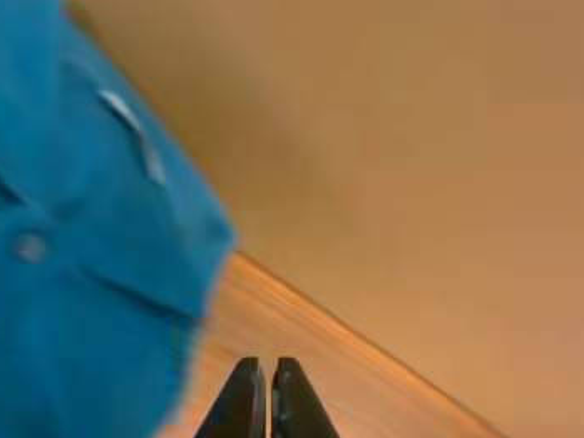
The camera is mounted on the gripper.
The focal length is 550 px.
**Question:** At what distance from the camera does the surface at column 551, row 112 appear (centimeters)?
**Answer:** Measured from the camera, the surface at column 551, row 112 is 29.0 centimeters away.

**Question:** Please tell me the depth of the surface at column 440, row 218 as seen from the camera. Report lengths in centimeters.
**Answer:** From the viewpoint of this photo, the surface at column 440, row 218 is 38.7 centimeters away.

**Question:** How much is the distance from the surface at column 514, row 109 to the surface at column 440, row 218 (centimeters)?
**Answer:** In the real scene, the surface at column 514, row 109 and the surface at column 440, row 218 are separated by 11.0 centimeters, point to point.

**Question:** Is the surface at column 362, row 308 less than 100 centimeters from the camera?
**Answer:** yes

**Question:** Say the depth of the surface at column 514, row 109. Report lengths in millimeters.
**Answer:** In this image, the depth of the surface at column 514, row 109 is roughly 295 millimeters.

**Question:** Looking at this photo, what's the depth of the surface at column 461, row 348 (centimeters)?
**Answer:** The depth of the surface at column 461, row 348 is 56.6 centimeters.

